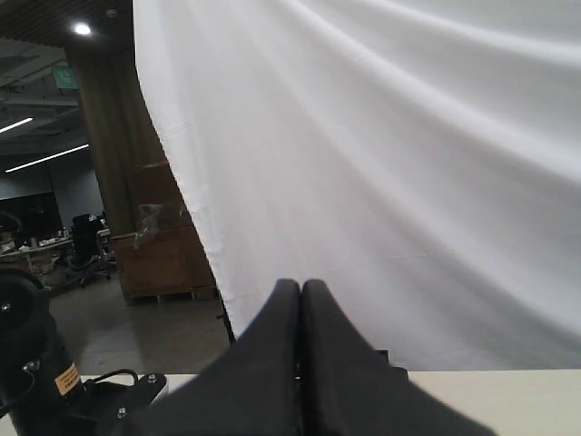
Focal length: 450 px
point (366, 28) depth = 28.4 inches.
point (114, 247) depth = 136.6 inches.
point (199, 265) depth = 121.0 inches.
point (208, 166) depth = 33.1 inches.
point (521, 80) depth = 24.6 inches.
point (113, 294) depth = 155.0 inches.
